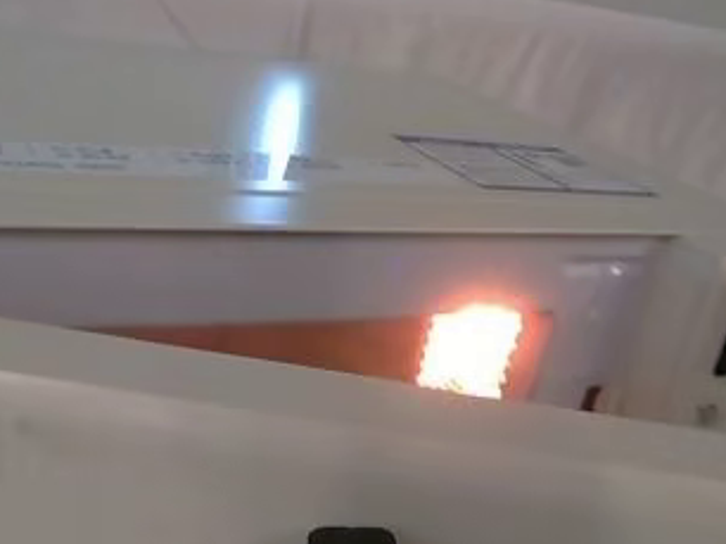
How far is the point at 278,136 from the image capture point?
1.163 feet

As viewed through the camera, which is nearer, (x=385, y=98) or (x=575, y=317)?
(x=575, y=317)

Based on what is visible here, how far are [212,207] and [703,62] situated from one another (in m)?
0.679

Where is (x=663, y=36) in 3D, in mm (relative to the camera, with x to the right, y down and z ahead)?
(249, -196, 792)

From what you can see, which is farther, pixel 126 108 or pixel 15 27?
pixel 15 27

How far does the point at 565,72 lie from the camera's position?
0.736 meters

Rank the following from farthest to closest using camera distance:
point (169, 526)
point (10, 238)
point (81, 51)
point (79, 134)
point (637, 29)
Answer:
point (637, 29)
point (81, 51)
point (79, 134)
point (10, 238)
point (169, 526)

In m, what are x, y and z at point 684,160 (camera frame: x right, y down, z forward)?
(0.286, -0.101, 0.859)

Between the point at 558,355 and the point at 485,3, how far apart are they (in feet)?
1.340

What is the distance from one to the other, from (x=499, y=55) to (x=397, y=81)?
177 millimetres

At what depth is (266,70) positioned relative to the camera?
49.6cm

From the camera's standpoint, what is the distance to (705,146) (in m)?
0.869

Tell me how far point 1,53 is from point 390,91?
20.3 cm

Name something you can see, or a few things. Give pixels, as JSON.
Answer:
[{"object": "door", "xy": [5, 435]}]

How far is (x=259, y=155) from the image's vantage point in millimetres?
322

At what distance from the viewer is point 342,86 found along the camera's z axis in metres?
0.487

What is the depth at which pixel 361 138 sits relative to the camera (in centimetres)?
37.6

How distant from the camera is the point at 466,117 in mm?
468
